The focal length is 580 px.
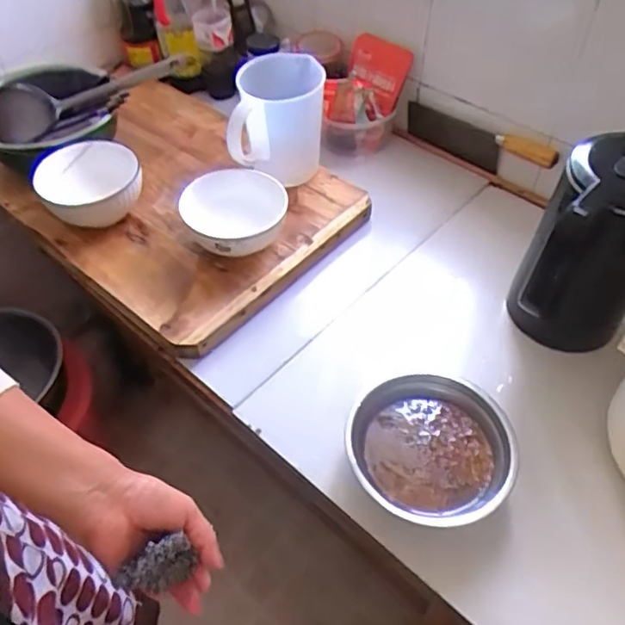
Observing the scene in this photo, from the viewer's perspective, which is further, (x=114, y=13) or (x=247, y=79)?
(x=114, y=13)

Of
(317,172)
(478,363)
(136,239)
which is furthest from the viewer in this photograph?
(317,172)

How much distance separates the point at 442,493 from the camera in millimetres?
640

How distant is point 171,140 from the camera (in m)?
1.026

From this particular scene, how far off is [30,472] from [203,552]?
0.494 ft

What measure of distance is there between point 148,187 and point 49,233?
0.564 ft

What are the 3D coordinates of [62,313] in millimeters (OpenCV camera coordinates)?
(-640, 3, 1492)

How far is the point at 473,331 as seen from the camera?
32.57 inches

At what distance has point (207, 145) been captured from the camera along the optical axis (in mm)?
1015

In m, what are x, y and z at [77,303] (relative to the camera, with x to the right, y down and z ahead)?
(-0.600, -0.023, 1.485)

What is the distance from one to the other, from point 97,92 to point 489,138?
2.217ft

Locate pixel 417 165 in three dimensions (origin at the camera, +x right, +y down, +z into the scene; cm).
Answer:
(19.0, -26.5, 105.1)

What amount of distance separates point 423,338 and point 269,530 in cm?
71.0

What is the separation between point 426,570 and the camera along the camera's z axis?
1.959 feet

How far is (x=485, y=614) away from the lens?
58.9cm

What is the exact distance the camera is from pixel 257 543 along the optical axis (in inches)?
51.46

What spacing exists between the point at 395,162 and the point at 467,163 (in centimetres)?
12.7

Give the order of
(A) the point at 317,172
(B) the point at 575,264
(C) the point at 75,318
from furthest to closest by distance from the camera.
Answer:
(C) the point at 75,318 > (A) the point at 317,172 > (B) the point at 575,264

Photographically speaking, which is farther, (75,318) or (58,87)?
(75,318)

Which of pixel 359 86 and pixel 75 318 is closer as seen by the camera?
pixel 359 86

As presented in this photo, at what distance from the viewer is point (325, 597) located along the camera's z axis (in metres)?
1.242

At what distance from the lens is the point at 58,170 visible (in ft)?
2.763

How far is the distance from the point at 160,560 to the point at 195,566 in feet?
0.236
